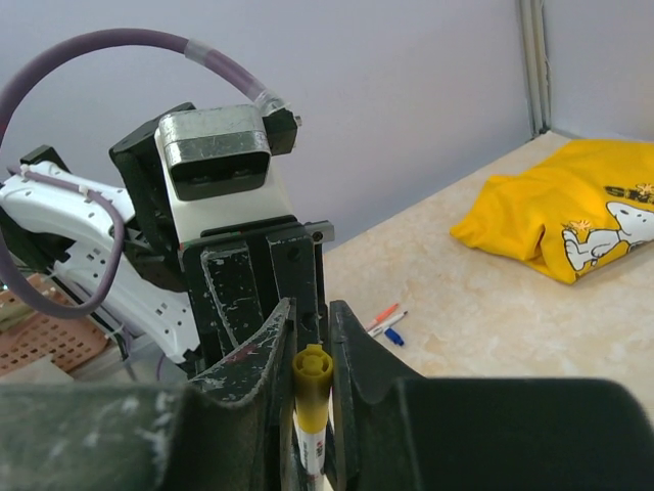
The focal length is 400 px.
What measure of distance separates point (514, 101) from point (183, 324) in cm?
78.5

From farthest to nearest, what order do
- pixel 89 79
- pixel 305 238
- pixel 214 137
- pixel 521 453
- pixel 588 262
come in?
pixel 89 79, pixel 588 262, pixel 305 238, pixel 214 137, pixel 521 453

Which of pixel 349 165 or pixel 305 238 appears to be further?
pixel 349 165

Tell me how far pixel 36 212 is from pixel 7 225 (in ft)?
0.177

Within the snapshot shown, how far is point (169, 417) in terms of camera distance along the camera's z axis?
3.2 centimetres

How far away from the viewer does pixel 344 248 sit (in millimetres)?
810

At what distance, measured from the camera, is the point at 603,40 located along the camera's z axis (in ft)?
2.165

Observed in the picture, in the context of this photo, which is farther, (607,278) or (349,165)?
(349,165)

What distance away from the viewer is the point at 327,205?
0.842 m

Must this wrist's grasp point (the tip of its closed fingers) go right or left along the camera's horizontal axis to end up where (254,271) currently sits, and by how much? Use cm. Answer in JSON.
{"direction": "left", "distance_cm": 3.0}

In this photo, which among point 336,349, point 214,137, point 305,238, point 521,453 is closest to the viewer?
point 521,453

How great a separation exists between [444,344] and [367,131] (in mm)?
438

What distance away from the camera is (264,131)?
6.52 inches

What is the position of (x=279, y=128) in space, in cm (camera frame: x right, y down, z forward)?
(-2.1, -5.3, 17.5)

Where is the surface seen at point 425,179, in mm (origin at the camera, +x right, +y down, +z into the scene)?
(216, -152, 876)

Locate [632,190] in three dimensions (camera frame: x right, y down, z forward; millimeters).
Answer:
(435, -83, 564)

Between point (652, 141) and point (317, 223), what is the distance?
2.410 ft

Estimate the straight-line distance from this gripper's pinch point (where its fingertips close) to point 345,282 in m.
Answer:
0.586

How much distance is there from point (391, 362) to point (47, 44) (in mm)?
736

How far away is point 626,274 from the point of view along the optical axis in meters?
0.522

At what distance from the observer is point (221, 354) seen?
20.7 centimetres

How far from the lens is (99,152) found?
0.675m

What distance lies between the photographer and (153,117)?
671 mm

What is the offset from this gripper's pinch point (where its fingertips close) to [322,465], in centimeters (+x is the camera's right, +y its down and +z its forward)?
(0.2, 7.1, 1.7)

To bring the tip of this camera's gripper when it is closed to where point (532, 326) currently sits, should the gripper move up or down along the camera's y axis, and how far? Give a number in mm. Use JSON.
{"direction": "down", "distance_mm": 82}

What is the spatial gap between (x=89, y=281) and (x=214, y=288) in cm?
38.2

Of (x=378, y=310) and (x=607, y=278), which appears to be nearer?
(x=607, y=278)
